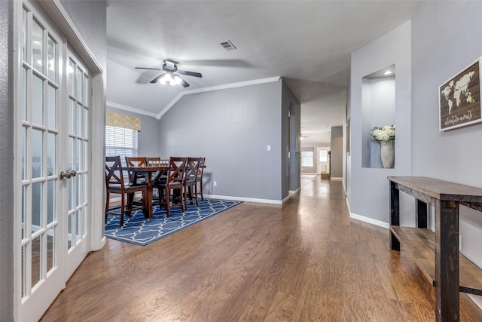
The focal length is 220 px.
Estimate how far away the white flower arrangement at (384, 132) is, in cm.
292.5
